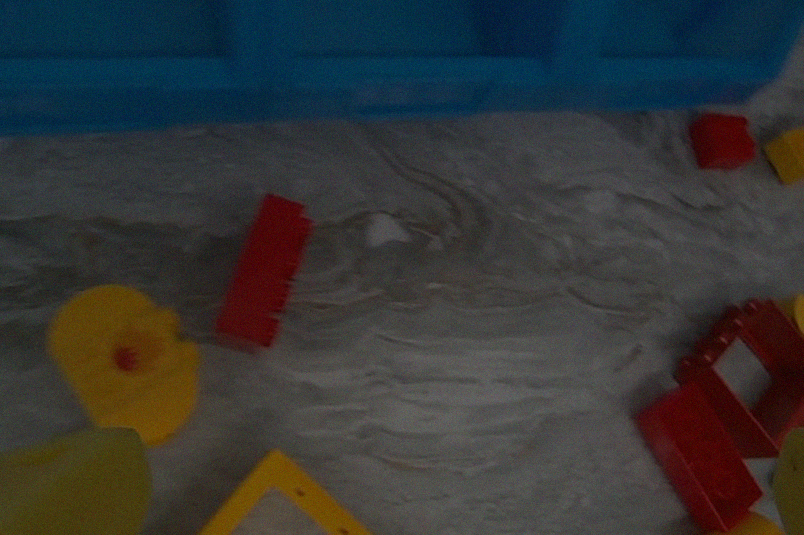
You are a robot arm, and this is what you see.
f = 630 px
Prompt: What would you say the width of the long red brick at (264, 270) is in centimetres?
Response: 2.4

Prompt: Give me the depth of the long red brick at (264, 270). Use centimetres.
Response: 26.3

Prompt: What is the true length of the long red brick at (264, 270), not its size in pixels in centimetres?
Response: 6.5

